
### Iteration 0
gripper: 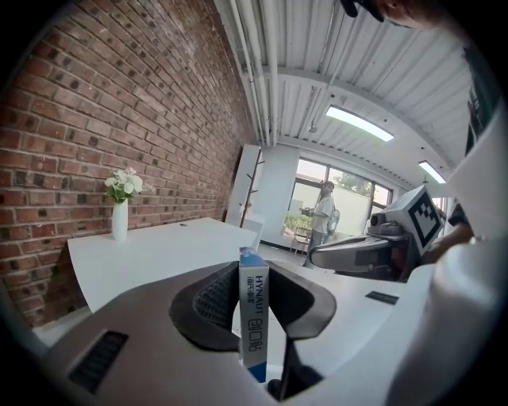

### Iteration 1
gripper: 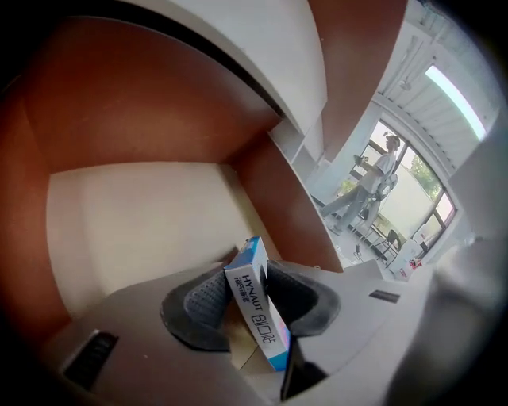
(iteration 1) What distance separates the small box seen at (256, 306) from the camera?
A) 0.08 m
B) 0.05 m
A
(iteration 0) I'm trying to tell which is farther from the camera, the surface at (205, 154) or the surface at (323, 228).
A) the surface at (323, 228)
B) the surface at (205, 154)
A
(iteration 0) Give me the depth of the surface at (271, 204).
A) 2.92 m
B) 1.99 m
A
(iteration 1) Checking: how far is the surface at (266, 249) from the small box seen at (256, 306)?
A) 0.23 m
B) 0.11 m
B
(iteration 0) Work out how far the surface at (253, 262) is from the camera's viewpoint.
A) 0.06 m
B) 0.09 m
B
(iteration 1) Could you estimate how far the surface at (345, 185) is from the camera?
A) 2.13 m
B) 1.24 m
A
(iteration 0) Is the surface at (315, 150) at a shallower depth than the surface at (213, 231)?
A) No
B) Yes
A
